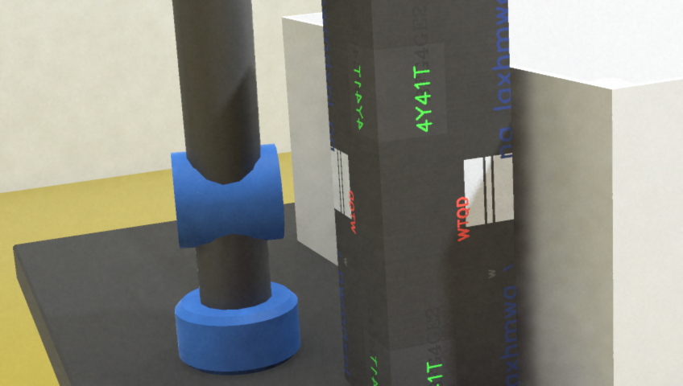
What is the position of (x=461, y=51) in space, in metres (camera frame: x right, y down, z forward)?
(0.057, -0.067, 0.591)

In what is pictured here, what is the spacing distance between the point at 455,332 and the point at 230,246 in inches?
5.66

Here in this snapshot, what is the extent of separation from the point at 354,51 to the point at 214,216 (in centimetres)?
13.9

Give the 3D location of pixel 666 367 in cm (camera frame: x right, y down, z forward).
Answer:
(15.6, 8.4, 59.9)

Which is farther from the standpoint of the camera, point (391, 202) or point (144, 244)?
point (144, 244)

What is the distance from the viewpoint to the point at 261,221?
689 millimetres

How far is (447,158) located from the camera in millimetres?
601

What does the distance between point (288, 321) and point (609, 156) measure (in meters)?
0.227

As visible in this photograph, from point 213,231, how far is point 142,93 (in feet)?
11.713

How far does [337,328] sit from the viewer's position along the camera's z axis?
764 mm

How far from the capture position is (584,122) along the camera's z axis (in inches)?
22.71

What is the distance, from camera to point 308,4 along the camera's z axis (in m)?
4.338

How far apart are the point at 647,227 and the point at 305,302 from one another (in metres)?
0.292

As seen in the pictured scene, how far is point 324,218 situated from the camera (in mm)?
892

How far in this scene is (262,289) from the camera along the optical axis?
71.0cm

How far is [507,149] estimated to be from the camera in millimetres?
611

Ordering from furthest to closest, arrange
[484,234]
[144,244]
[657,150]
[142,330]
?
[144,244] → [142,330] → [484,234] → [657,150]

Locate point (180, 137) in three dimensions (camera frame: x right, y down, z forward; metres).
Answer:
(-0.552, -0.191, 4.270)

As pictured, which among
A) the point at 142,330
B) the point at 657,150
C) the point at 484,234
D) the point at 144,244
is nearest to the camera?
the point at 657,150

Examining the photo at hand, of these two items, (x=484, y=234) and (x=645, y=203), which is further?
(x=484, y=234)

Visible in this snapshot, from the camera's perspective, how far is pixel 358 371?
66.3cm

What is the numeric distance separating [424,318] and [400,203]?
61 millimetres
